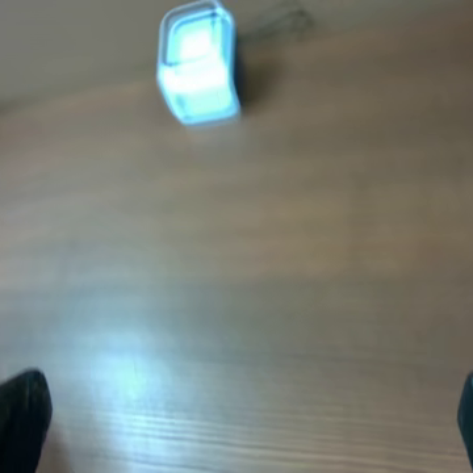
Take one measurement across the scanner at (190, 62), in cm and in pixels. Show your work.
Physical size: about 10.4 cm
Edge pixels: (156, 64), (236, 61)
Size in the image = sqrt((236 - 156)^2 + (64 - 61)^2) = 80 px
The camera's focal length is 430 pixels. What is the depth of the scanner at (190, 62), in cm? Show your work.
Distance = focal length * physical size / size in the image = 430 * 10.4 / 80 = 55.9 cm
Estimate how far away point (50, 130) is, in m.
0.674
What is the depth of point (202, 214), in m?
0.459
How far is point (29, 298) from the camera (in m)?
0.470
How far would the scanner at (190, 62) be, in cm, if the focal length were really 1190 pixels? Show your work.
Distance = focal length * physical size / size in the image = 1190 * 10.4 / 80 = 154.7 cm
